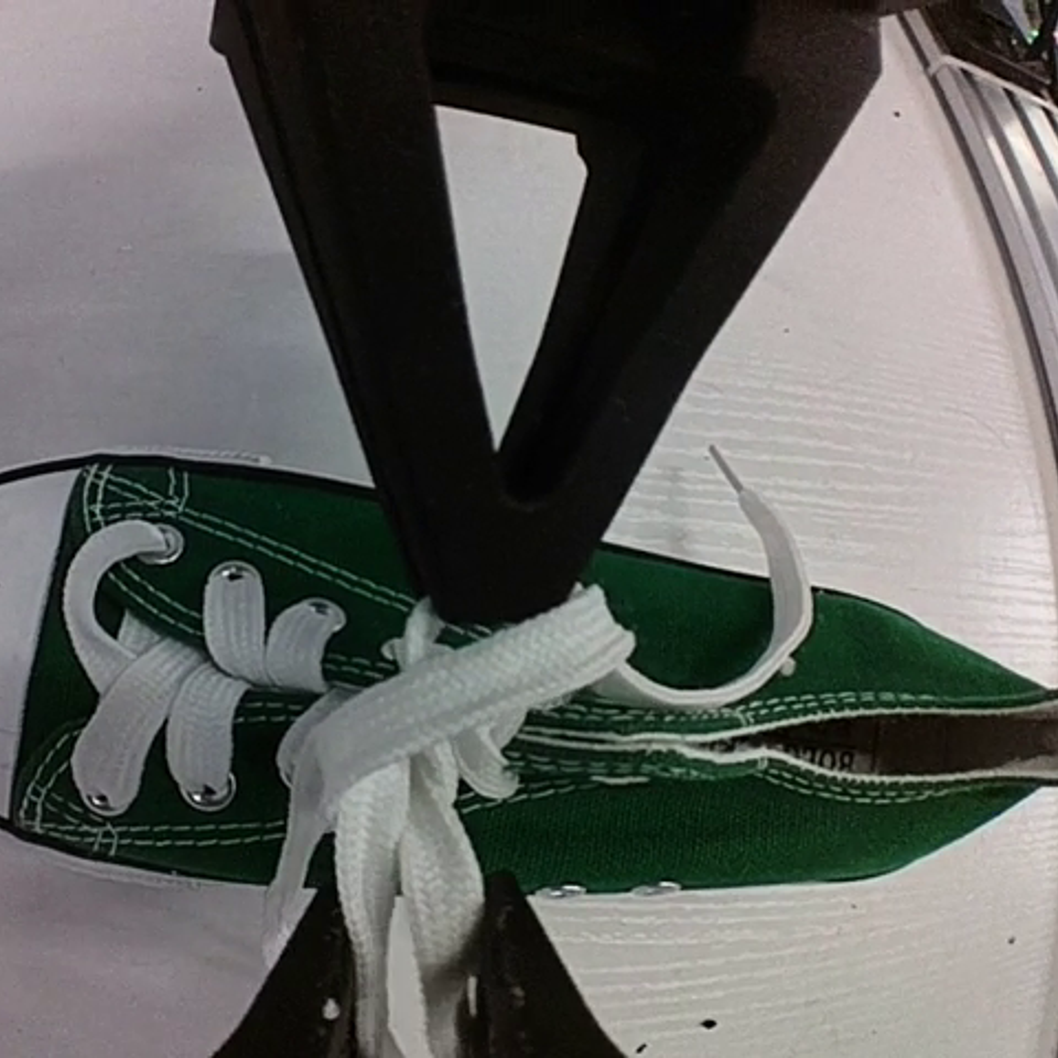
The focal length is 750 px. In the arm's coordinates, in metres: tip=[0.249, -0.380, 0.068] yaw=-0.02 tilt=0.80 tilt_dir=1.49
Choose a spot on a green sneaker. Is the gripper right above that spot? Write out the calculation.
Green sneaker: at (109, 693)
Where the gripper would land: (411, 850)
Gap right in the image ≈ -0.052 m
Gap up in the image ≈ 0.028 m
Image right, in the arm's axes = (cos(yaw), sin(yaw)) = (cos(-0.02), sin(-0.02)) = (1.000, -0.020)
Image up, in the arm's axes = (-sin(yaw), cos(yaw)) = (0.020, 1.000)
Move = gap right · image right + gap up · image up = -0.052 · (1.000, -0.020) + 0.028 · (0.020, 1.000) = (-0.051, 0.029) m
Target = tip + move = (0.249, -0.380) + (-0.051, 0.029) = (0.198, -0.351) m
Length of the move = √((-0.051)² + 0.029²) = 0.059 m
Lined up (within 0.02 m)? 0.059 ≥ 0.02, so no
